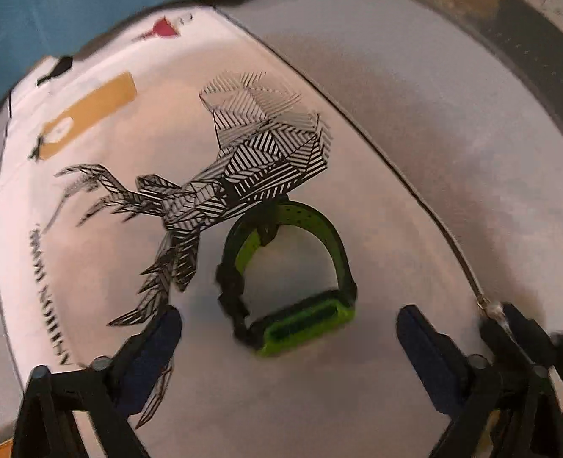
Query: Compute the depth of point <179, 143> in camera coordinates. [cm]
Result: 15.8 centimetres.
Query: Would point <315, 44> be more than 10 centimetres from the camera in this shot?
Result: Yes.
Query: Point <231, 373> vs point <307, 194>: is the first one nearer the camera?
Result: Yes.
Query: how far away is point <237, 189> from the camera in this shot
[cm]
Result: 14.7 centimetres.
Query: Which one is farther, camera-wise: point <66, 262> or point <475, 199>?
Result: Point <475, 199>.
